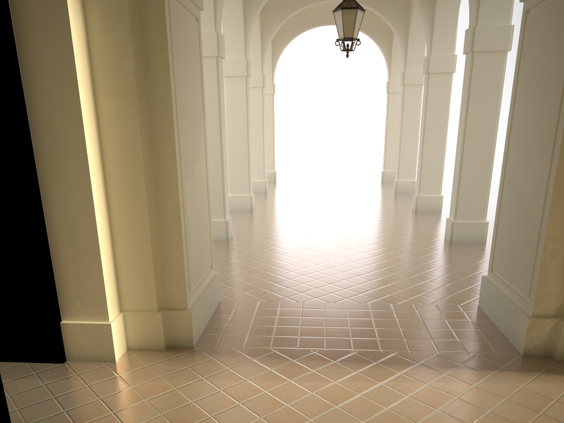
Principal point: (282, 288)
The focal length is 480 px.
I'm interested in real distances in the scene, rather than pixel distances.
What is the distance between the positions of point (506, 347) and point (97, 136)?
186 inches

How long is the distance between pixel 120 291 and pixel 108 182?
44.7 inches

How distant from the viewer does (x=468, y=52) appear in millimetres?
8991

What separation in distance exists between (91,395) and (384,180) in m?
18.4

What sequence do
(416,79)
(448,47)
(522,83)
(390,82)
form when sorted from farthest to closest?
1. (390,82)
2. (416,79)
3. (448,47)
4. (522,83)

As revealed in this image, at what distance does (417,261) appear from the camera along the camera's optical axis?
28.0 ft

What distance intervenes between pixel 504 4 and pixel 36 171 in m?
8.42

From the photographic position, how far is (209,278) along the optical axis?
6217 mm

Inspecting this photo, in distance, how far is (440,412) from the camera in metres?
4.07

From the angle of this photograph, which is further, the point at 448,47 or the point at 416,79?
the point at 416,79

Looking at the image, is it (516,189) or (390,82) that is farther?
(390,82)

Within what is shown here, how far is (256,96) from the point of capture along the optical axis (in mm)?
16532

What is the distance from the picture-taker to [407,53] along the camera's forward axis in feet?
51.6

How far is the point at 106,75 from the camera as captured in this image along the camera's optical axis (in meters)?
4.43

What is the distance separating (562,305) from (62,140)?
5092 millimetres

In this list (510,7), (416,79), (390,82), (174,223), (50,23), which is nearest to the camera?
(50,23)

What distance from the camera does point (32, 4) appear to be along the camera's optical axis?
401cm

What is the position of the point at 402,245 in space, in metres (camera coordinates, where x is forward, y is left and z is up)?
(9.73, -2.44, 0.87)

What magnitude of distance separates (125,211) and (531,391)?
4214mm

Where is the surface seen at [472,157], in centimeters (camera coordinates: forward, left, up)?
(942, -371, 255)

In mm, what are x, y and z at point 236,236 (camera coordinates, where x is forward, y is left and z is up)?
(10687, 1007, 1162)

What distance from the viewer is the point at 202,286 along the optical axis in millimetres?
5870

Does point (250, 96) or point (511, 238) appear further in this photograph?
point (250, 96)
